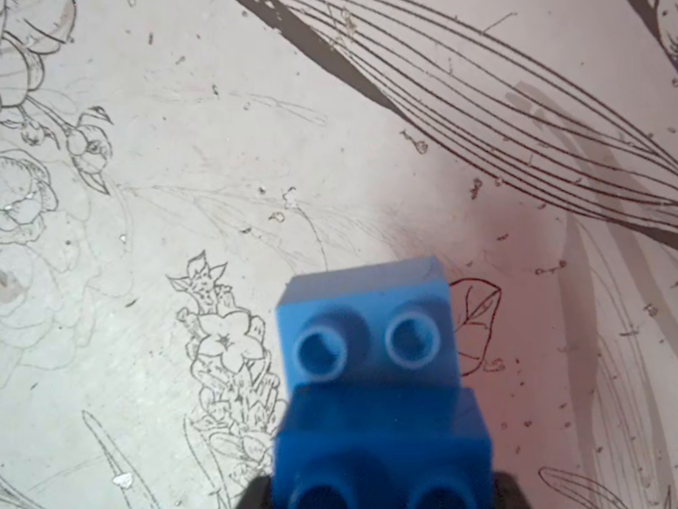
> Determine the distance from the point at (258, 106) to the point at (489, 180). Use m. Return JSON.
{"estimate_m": 0.074}
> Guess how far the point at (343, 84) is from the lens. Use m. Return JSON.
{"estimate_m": 0.175}
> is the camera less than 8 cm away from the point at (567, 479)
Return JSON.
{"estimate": false}
